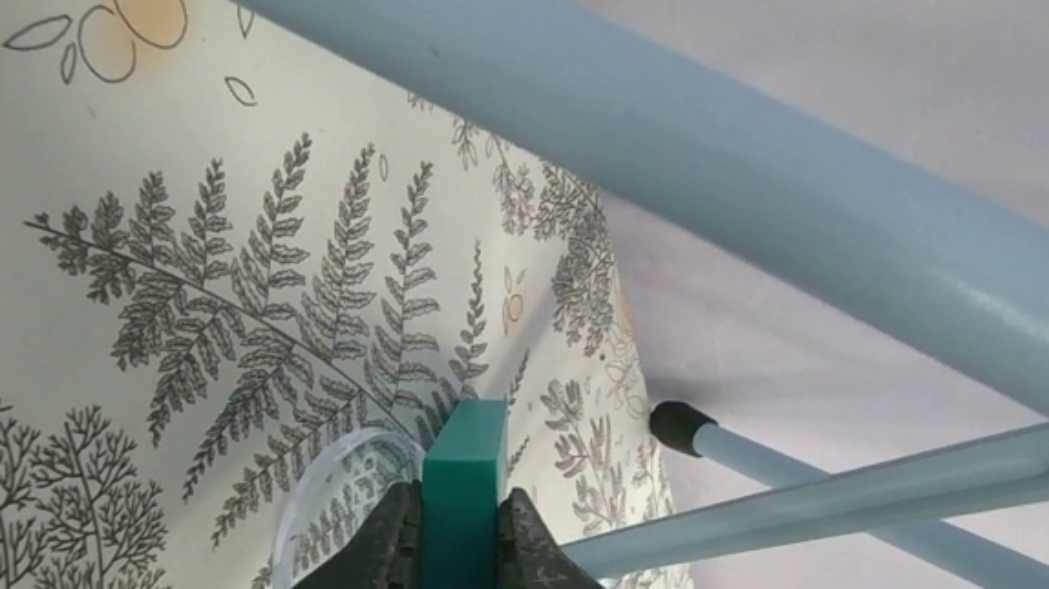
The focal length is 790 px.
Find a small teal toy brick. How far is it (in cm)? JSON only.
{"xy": [466, 467], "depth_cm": 13.8}
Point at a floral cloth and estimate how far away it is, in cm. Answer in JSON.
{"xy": [106, 253], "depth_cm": 11.8}
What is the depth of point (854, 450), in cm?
30.0
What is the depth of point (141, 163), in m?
0.120
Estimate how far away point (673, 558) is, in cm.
14.8
